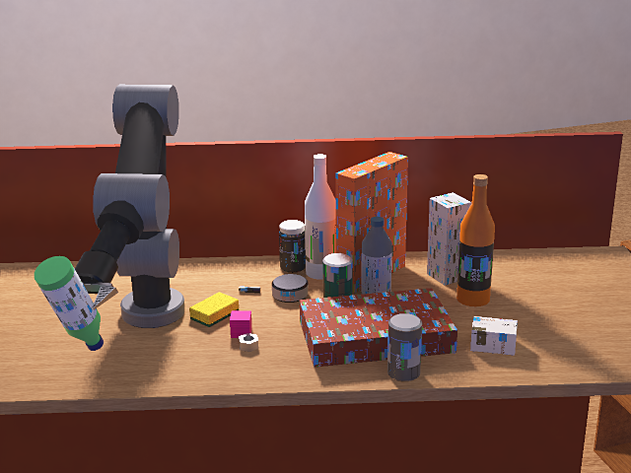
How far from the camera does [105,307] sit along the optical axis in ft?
7.117

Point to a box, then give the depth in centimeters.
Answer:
(366,325), 196.7 centimeters

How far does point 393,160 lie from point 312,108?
140.69 inches

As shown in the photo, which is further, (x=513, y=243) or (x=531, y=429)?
(x=531, y=429)

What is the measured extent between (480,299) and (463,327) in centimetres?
11.0

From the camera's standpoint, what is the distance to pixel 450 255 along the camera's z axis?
221.9 centimetres

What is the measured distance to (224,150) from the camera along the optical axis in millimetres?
2438

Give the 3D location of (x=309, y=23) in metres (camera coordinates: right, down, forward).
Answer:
(-0.037, -1.243, 5.505)

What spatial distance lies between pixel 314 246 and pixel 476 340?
0.485 meters

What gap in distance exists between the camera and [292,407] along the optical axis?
2.772 m

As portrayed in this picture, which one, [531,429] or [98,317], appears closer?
[98,317]

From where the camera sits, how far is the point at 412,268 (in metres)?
2.332

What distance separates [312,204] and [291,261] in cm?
17.0

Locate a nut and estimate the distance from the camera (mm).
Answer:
(248, 342), 1980 mm

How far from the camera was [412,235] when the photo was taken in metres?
2.556

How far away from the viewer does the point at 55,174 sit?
2.450m

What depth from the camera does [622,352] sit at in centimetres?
196.2

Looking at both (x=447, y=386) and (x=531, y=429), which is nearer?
(x=447, y=386)

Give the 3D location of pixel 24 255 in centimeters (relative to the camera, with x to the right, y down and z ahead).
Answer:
(-78.3, 5.2, 254.1)
